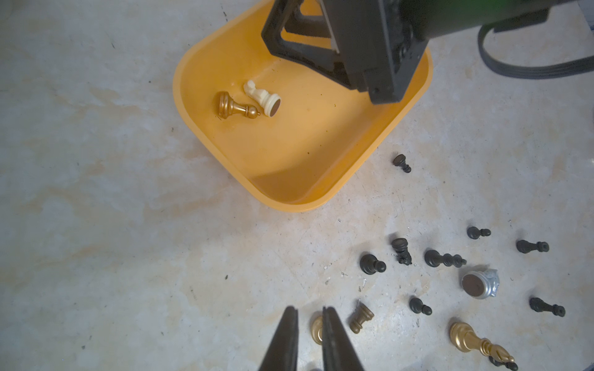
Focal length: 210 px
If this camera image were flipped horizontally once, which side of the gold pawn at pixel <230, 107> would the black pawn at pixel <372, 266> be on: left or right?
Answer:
left
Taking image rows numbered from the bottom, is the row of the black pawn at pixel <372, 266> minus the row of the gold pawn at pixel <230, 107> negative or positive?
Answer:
negative
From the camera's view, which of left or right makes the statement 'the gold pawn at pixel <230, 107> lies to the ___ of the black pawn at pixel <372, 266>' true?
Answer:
left
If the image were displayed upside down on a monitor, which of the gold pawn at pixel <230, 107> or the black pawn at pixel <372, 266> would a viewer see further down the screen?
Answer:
the gold pawn
